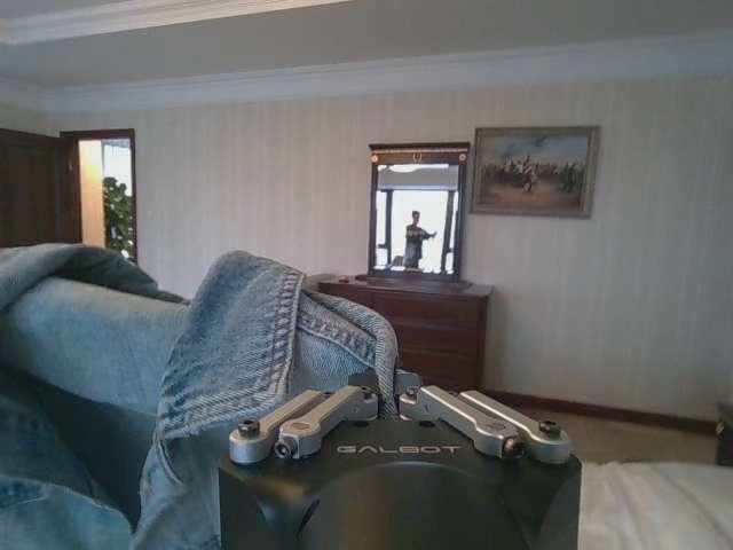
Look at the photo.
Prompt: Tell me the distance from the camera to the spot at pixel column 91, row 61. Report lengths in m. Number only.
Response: 3.49

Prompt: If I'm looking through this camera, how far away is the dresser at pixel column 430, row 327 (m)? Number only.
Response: 2.96

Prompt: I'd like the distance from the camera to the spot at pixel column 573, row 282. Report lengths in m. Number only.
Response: 3.10

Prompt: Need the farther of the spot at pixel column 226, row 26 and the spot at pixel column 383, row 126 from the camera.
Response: spot at pixel column 383, row 126

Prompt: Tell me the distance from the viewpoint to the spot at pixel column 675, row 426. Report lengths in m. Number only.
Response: 2.93

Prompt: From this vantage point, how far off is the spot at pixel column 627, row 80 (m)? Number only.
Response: 2.87

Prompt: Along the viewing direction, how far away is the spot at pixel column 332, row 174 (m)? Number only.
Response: 3.57

